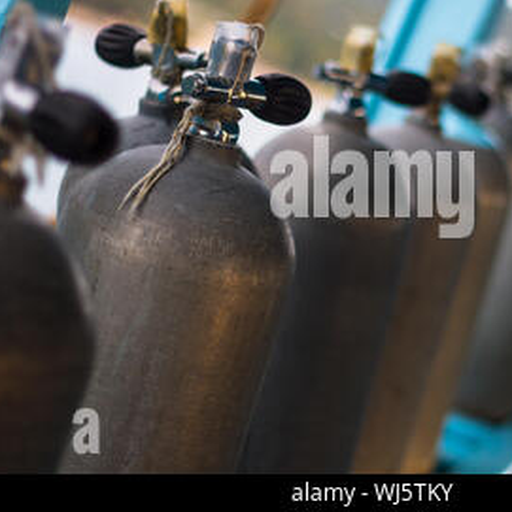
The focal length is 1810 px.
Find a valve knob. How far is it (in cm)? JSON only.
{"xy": [74, 127], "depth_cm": 118.4}
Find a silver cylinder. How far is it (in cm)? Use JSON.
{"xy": [461, 290], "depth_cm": 222.7}
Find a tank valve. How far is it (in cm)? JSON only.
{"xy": [153, 46], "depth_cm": 162.9}
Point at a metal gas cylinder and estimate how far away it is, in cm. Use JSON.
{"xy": [184, 273], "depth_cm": 144.1}
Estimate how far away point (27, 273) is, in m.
1.18
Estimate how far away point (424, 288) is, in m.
1.99
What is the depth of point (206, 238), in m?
1.44
